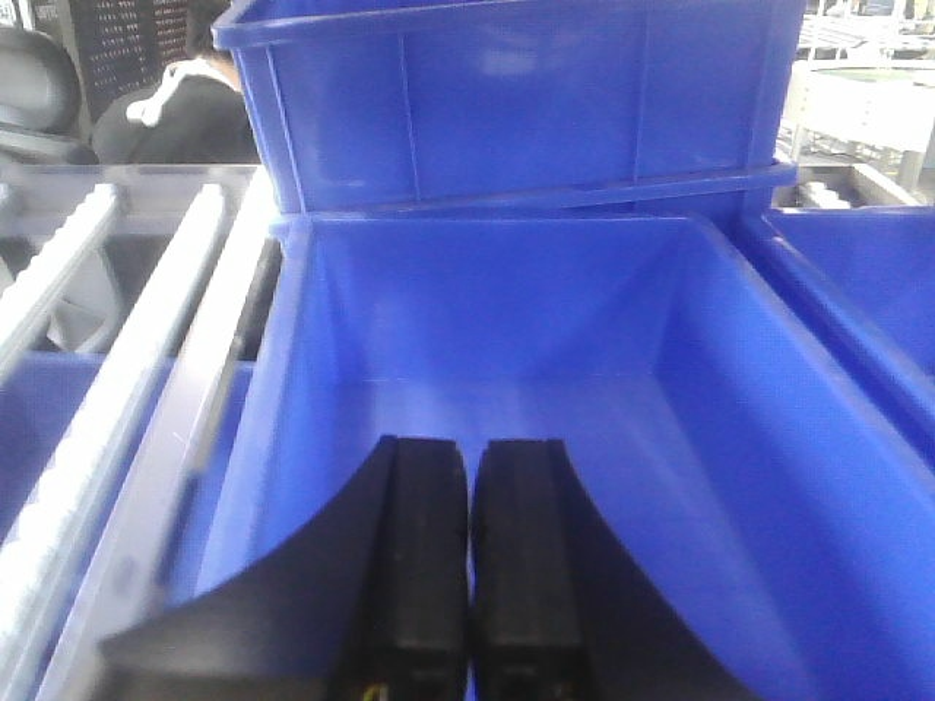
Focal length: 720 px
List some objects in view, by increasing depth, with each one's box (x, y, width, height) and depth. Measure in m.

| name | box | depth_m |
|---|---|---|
| blue plastic bin | [197, 213, 738, 488] | 0.488 |
| blue plastic bin | [215, 0, 589, 213] | 0.567 |
| blue plastic bin | [738, 207, 197, 256] | 0.656 |
| white metal rail | [0, 184, 120, 200] | 0.786 |

